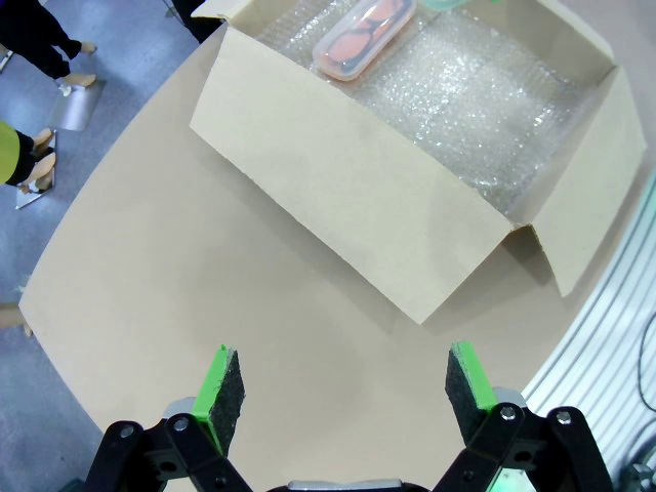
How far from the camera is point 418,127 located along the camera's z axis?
0.394m

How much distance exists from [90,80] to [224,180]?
1.802 m

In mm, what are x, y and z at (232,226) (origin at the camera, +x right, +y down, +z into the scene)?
(-109, -29, 416)

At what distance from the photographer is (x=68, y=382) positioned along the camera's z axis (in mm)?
419

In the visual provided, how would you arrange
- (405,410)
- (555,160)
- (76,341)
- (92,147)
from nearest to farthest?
(555,160), (405,410), (76,341), (92,147)

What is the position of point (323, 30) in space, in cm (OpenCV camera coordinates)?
(-0.5, -28.2, 41.6)

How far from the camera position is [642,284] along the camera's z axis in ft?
1.137

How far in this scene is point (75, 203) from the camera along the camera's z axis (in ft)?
1.481

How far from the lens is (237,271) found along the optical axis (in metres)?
0.409

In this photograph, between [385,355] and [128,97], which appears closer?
[385,355]

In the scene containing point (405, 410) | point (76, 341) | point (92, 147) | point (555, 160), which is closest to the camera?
point (555, 160)

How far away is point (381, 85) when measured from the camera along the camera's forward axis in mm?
405

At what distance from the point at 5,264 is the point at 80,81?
43.23 inches

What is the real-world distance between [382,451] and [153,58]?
1.945 meters

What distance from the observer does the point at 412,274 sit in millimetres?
335

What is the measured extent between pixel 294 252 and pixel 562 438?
0.344m

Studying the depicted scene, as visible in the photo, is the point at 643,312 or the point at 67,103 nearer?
the point at 643,312

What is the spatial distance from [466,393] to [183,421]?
87mm

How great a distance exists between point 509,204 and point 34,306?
0.667 metres

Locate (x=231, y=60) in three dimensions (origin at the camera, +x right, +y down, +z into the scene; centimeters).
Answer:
(-10.2, -20.2, 35.0)

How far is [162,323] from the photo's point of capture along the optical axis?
1.353ft

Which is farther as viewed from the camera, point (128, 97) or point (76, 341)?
point (128, 97)

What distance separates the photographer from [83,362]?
1.376 feet
